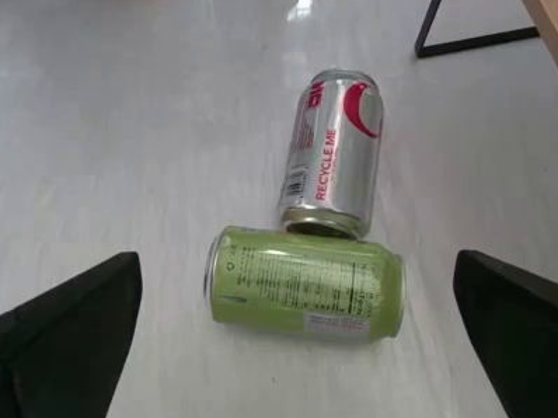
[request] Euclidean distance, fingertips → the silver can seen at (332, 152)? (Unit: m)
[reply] 0.207
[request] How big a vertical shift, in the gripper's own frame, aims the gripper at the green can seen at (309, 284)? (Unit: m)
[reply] 0.086 down
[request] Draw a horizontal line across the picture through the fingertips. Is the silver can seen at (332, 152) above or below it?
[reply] above
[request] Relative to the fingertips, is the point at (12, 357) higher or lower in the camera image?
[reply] lower
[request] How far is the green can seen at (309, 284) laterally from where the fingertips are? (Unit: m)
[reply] 0.020 right
